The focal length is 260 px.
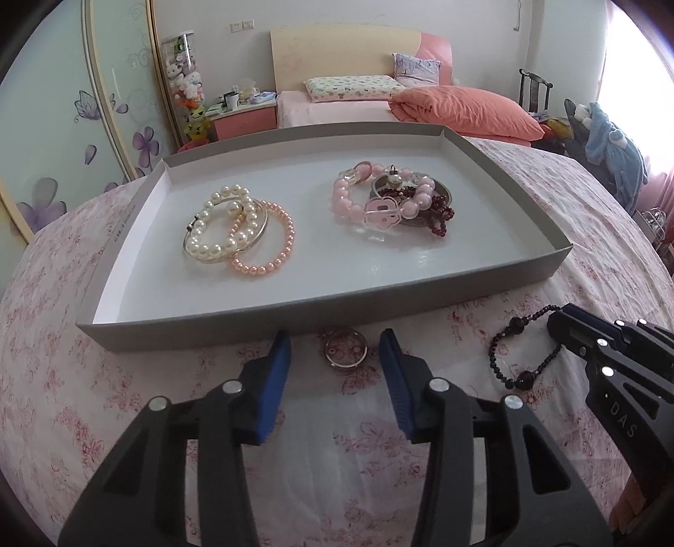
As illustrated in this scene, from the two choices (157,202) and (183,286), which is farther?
(157,202)

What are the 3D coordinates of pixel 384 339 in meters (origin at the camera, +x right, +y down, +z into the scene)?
(0.022, 0.029, 0.111)

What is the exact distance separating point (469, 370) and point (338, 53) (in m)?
2.123

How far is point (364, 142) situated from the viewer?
0.251 m

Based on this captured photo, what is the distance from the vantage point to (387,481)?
8.4 cm

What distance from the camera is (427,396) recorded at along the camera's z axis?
0.071m

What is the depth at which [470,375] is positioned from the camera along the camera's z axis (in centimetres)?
11.3

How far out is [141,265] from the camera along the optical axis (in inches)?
6.40

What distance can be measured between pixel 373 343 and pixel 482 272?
66mm

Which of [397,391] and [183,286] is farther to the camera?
[183,286]

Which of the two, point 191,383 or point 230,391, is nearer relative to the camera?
point 230,391

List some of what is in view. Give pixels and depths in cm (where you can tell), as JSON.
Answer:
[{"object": "flowered wardrobe", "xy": [63, 126]}, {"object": "grey tray", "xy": [295, 314], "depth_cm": 10.8}, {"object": "small round metal ring", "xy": [346, 349]}, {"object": "metal bangle", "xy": [392, 198]}]

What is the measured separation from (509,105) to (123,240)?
4.860 feet

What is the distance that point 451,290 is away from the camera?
119 millimetres

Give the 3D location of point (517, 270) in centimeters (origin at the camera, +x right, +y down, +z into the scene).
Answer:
(10.2, -0.2, 12.0)

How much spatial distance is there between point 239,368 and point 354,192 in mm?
158

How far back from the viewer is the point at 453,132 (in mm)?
237

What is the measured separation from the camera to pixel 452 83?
64.77 inches
